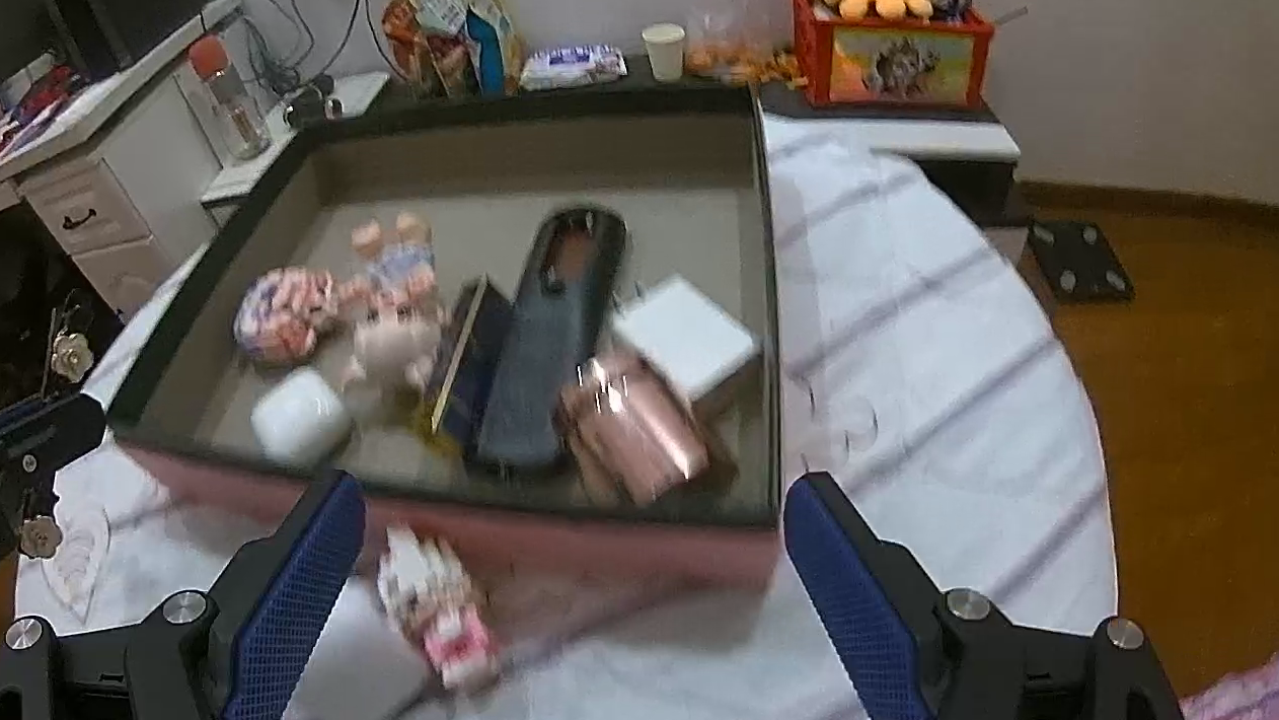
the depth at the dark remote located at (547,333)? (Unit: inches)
Roughly 10.4 inches.
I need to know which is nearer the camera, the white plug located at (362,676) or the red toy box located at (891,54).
The white plug, by the look of it.
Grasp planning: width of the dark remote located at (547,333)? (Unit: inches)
Looks like 1.5 inches.
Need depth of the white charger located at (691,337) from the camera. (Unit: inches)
9.4 inches, roughly.
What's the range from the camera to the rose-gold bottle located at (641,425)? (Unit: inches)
The rose-gold bottle located at (641,425) sits about 7.6 inches away.
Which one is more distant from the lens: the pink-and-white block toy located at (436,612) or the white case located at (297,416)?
The white case, I'd say.
